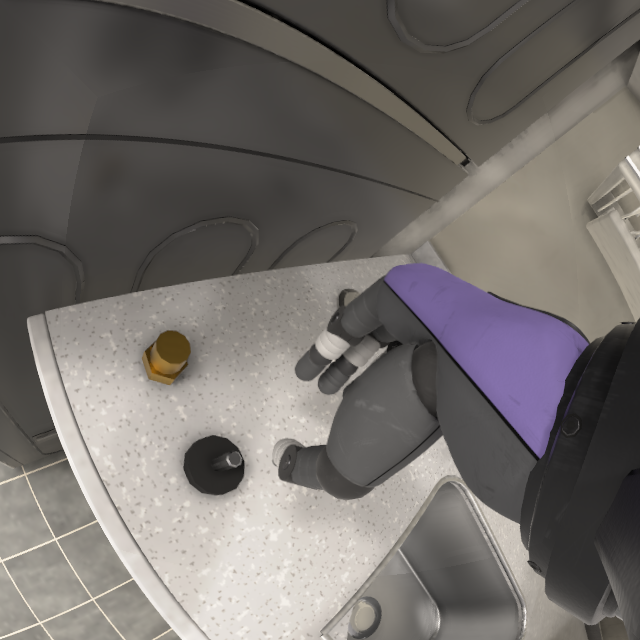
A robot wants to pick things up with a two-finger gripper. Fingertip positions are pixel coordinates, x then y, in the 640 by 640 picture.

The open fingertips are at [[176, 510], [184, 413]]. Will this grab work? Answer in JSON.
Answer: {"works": false, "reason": "slips"}

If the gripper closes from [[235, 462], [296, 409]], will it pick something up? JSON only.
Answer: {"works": false, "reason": "slips"}

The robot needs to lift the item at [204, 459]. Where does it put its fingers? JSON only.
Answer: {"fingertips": [[199, 421], [233, 508]]}

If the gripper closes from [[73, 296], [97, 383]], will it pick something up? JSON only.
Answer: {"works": false, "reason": "misses"}

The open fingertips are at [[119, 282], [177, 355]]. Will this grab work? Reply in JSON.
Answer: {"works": false, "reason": "finger_hits_object"}

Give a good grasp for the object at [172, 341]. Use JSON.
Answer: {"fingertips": [[132, 342], [195, 383]]}

